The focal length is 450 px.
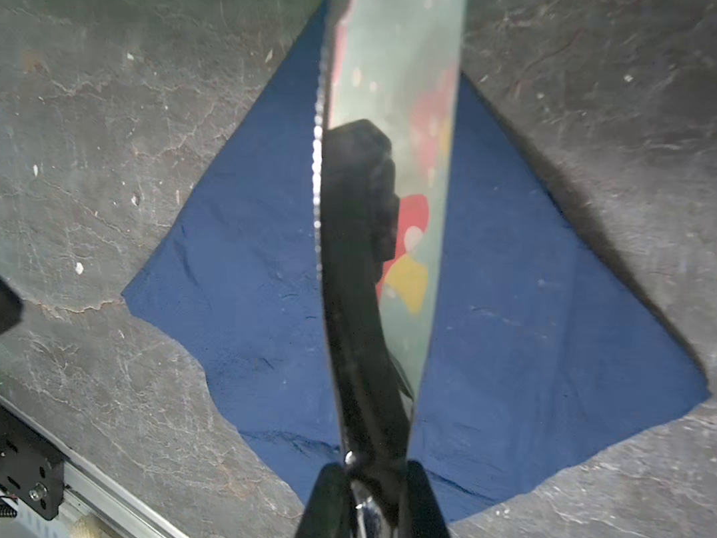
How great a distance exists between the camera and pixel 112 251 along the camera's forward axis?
26.7 centimetres

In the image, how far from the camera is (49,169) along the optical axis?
0.267 m

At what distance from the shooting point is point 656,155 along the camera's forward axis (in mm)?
141

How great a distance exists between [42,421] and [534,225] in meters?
0.385

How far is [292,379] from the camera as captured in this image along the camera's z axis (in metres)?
0.231

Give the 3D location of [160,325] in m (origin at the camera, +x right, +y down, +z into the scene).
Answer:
(-0.110, 0.028, 0.256)

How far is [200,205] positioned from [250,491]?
166 millimetres

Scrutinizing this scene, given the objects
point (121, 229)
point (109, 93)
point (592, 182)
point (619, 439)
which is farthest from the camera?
point (121, 229)

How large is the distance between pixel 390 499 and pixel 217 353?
0.616ft

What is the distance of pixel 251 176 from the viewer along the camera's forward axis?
0.675 ft

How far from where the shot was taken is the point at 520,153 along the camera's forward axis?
156mm

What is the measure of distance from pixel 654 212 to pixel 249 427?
21.5cm

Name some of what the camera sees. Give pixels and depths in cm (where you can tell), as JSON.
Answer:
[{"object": "table knife", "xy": [404, 31]}, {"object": "navy paper napkin", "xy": [527, 307], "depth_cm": 16.9}]

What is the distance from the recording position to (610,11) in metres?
0.133

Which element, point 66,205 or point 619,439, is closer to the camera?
point 619,439

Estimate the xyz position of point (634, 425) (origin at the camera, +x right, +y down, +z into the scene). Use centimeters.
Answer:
(10.5, 5.5, 17.0)

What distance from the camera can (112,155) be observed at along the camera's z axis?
243mm

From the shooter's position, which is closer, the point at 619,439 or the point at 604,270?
the point at 604,270
